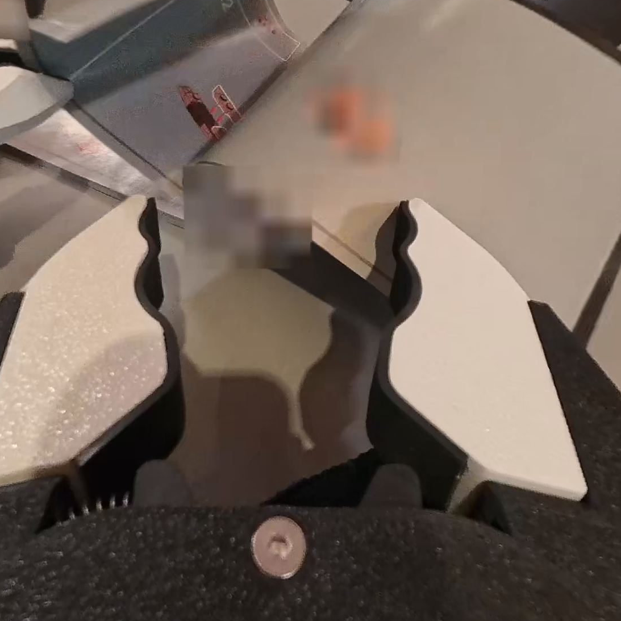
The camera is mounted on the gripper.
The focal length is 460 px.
- quick q: the surface at (63, 270) farther from cam than the surface at (567, 205)?
- no
- Find the depth of the surface at (578, 9).
- The distance between the lens and the surface at (578, 9) is 10.1 in.
- the depth at the surface at (190, 32)?
- The distance between the lens and the surface at (190, 32) is 7.0 in.
